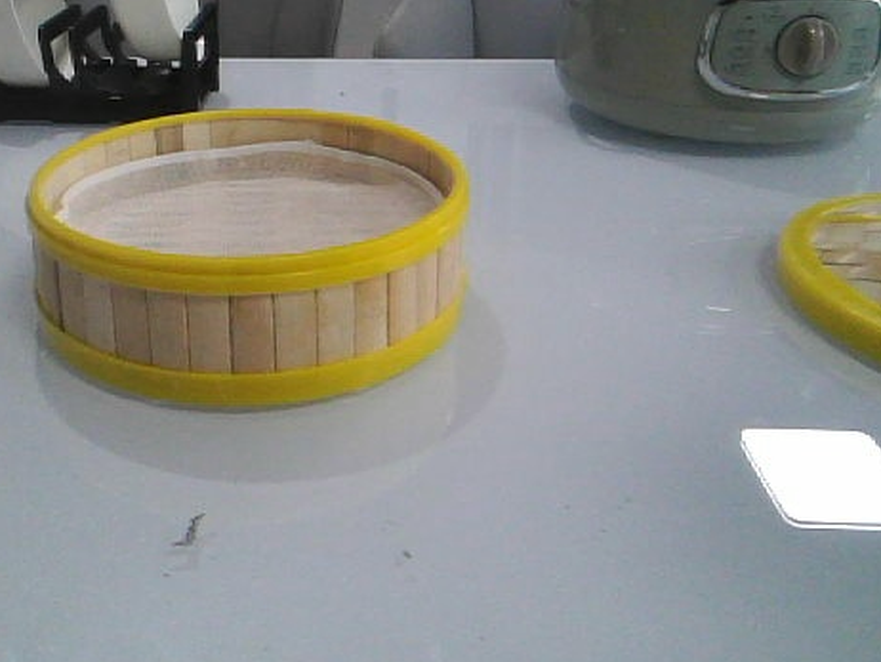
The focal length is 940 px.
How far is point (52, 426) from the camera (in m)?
0.395
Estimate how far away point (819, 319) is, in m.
0.450
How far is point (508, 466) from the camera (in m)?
0.369
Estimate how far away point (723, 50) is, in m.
0.638
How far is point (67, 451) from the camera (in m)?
0.382
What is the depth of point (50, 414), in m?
0.405
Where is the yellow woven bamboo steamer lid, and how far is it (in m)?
(855, 264), 0.471 m
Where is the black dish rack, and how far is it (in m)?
(79, 84), 0.757 m
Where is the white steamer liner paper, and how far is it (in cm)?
(243, 199), 54.6 cm
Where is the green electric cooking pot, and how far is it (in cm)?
(792, 48), 62.4 cm
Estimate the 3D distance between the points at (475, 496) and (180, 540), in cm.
11.1
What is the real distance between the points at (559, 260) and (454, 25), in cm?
58.4
